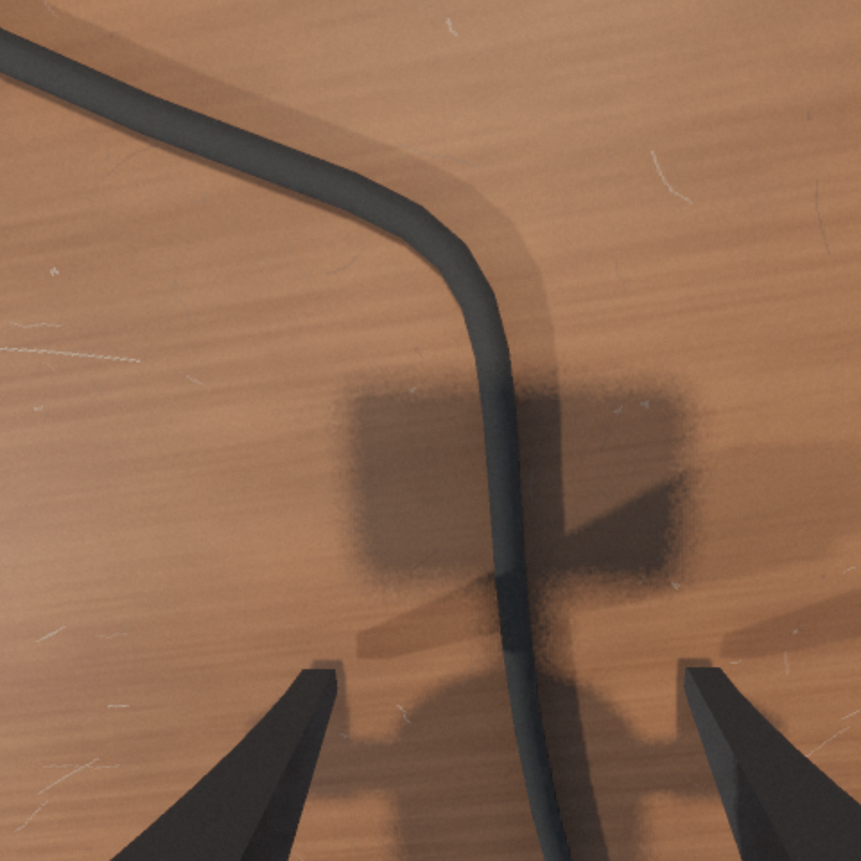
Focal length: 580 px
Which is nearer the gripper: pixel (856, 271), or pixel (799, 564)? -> I'd say pixel (799, 564).
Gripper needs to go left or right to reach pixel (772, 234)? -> I'd say right.
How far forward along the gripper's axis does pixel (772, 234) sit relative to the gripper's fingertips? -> 0.8 cm more.
